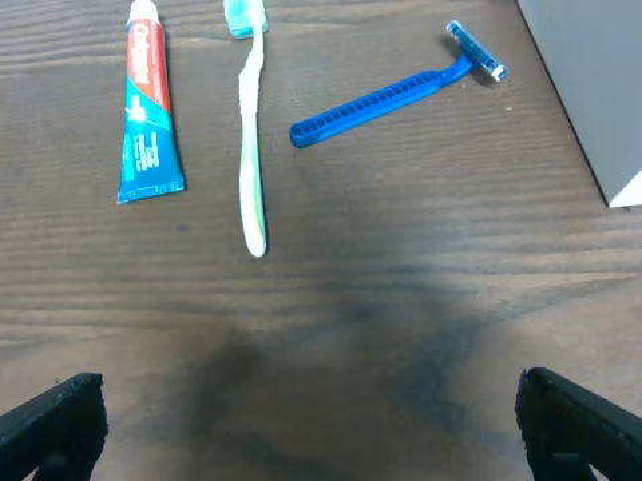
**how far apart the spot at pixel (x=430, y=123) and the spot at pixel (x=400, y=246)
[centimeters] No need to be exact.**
~7 centimeters

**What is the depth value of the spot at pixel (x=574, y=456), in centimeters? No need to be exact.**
~7 centimeters

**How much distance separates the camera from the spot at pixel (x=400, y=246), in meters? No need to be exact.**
~0.20 meters

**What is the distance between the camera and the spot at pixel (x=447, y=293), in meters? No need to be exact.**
~0.18 meters

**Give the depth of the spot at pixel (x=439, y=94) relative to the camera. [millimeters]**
~236 millimeters

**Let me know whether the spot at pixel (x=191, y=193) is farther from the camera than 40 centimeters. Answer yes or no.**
no

